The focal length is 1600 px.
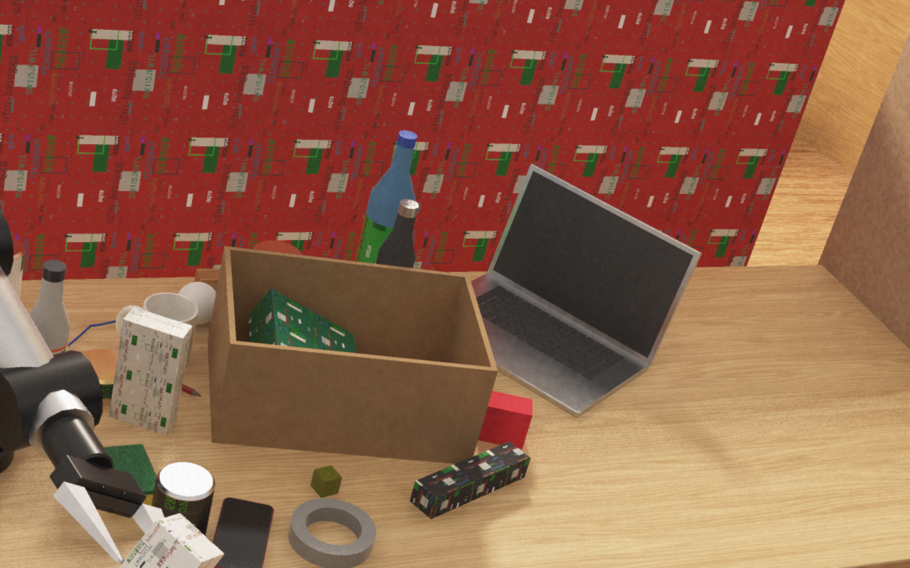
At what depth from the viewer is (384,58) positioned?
2.80 metres

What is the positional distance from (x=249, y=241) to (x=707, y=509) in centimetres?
100.0

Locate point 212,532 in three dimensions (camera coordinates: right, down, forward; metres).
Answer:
(-0.318, 0.325, 2.095)

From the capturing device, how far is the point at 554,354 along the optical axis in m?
2.64

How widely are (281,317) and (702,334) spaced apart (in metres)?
0.85

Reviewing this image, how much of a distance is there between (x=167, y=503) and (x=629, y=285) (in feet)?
3.28

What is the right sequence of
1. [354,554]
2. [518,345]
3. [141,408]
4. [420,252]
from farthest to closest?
1. [420,252]
2. [518,345]
3. [141,408]
4. [354,554]

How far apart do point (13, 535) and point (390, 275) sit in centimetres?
71.7

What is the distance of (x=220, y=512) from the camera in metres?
2.12

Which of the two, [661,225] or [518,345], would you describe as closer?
[518,345]

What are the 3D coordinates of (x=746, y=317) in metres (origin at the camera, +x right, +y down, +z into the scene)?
(0.535, 0.061, 2.931)

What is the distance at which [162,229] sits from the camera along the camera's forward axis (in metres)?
2.82

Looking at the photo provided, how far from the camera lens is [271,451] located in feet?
7.45

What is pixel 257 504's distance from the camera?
7.055 feet

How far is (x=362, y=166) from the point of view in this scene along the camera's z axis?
114.59 inches

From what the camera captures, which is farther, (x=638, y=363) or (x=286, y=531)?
(x=638, y=363)

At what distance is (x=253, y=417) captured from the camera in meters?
2.24
